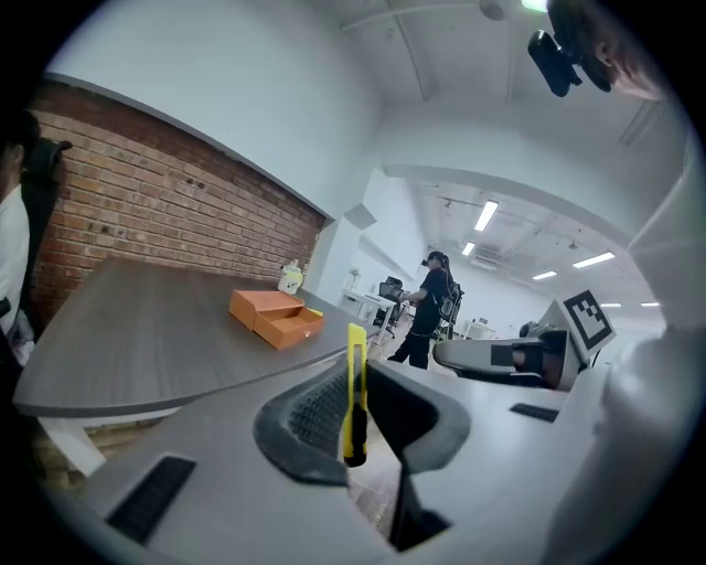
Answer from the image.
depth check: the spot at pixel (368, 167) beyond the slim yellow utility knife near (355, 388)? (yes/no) yes
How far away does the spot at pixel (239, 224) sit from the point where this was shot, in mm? 934 mm
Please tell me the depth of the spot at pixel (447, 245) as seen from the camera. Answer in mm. 5283 mm
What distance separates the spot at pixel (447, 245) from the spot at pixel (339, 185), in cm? 515.7 cm
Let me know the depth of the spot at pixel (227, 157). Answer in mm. 703 mm
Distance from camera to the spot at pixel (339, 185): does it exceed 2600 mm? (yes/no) no
